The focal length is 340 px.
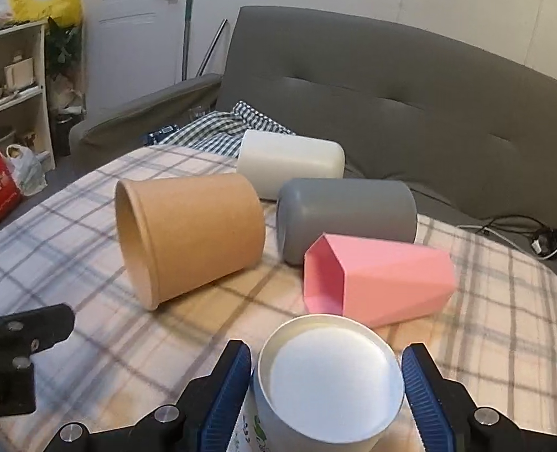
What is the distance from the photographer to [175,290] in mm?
210

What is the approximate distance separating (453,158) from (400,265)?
0.762m

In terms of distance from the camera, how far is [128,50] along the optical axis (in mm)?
1426

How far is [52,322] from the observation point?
5.24 inches

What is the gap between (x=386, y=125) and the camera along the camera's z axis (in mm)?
889

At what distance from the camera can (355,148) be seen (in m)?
0.949

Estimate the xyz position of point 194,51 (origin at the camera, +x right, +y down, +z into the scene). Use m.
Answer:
(-0.361, -0.713, 1.235)

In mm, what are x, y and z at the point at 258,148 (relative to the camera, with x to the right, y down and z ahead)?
(-21, -76, 331)

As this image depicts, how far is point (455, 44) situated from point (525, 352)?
839mm

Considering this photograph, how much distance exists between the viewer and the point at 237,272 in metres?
0.270

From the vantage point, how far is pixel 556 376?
18.8 cm

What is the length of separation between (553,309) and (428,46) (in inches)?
30.72

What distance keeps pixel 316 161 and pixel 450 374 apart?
0.743ft

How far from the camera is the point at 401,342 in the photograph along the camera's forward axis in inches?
8.71

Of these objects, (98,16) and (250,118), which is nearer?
(250,118)

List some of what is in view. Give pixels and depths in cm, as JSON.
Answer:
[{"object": "plaid tablecloth", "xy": [493, 358], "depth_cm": 20.8}]

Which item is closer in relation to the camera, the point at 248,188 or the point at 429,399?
the point at 429,399

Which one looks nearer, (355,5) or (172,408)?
(172,408)
